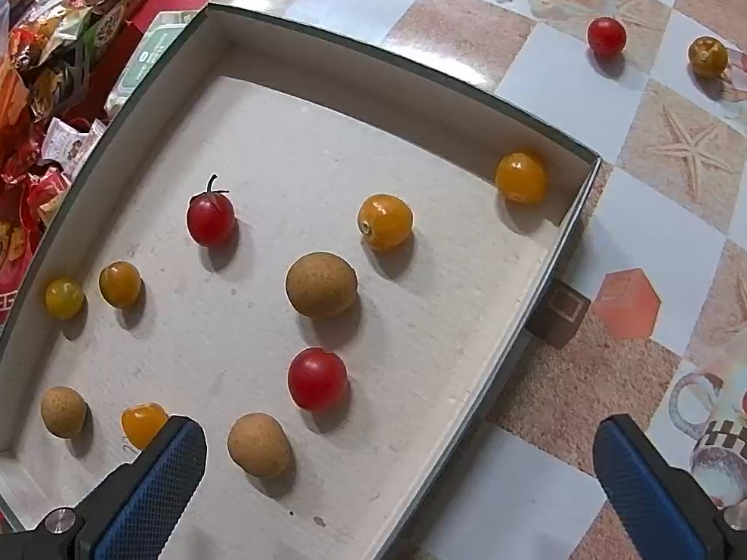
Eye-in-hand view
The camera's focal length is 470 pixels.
[request] Is the red tomato near (315, 374) narrow enough to grasp if the fingers open to 0.9 centimeters? True or false?
[reply] False
[request] Toward the brown fruit near (323, 286), does the tray near (306, 122) need to move up or down in the image?
[reply] Down
[request] Is the brown fruit near (323, 286) thinner than 5 centimeters across? True or false?
[reply] True
